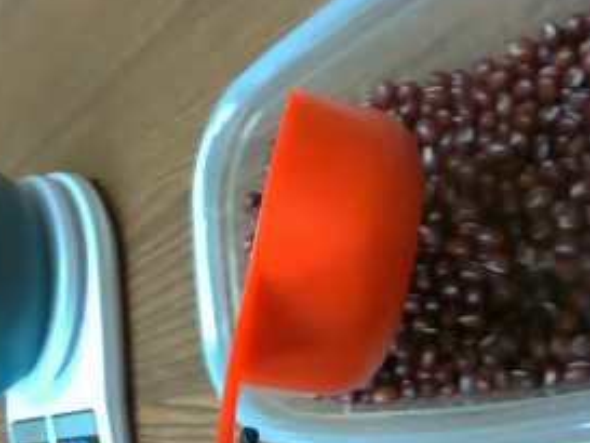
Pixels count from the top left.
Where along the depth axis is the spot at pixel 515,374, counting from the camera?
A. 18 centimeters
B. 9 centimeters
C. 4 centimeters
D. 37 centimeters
A
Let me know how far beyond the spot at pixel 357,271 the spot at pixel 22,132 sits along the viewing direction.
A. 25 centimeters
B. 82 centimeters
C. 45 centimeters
C
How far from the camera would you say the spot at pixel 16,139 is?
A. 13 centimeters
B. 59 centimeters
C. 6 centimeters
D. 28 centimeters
B
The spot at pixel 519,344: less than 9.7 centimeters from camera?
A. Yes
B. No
B
